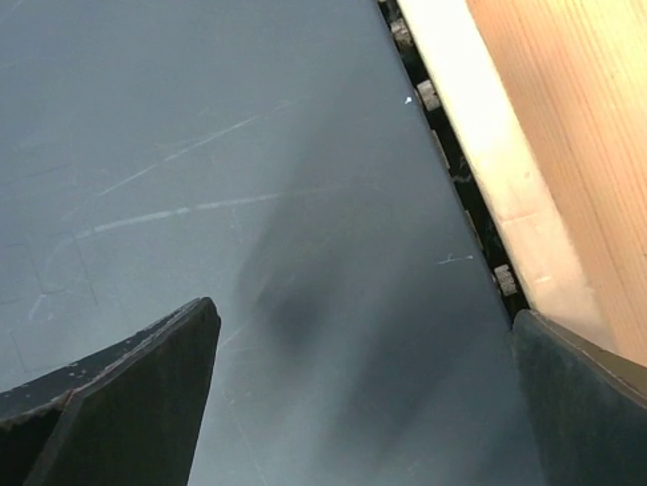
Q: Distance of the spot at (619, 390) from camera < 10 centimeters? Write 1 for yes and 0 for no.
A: 1
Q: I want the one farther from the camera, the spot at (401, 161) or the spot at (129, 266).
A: The spot at (129, 266)
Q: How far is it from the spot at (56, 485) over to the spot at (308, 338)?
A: Around 9.3 centimeters
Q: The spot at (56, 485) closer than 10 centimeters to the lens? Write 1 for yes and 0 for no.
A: 1
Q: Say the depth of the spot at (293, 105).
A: Around 16.4 centimeters
